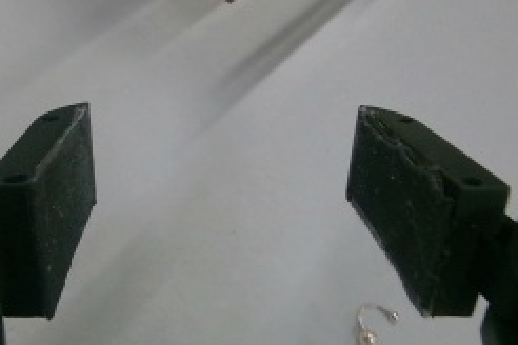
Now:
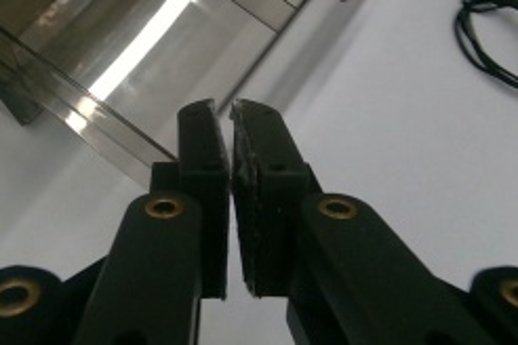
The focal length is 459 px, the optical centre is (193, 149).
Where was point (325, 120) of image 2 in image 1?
[385, 19]
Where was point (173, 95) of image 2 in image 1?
out of view
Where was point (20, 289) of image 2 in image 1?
on the gripper
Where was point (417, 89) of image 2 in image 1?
[476, 9]
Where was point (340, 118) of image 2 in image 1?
[399, 20]
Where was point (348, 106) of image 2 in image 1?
[408, 12]
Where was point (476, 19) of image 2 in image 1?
out of view
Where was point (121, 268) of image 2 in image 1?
on the gripper
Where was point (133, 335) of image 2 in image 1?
on the gripper
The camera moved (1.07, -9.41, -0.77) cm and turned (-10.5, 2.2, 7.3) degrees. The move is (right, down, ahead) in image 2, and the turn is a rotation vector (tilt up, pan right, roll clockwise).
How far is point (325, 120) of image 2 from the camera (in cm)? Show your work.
Same point in image 1: (385, 19)
Lens distortion: small
With the camera's turn undone = (385, 19) rotated by (10.5, -2.2, -7.3) degrees = (354, -100)
Parallax in y = -100 − 120 = -220 px
Pixels from centre = -100 − 149 = -249 px
Depth = (focal length × move down − pixels from centre × move ahead) ÷ parallax = (459 × (-9.41) − (-249) × (-0.77)) ÷ (-220) = (-4319.19 − 191.73) ÷ (-220) = -4510.92 ÷ (-220) = 20.5 cm
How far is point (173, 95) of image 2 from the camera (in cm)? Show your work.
Same point in image 1: out of view, so can't triangulate
Estimated depth ≈ 20.1 cm
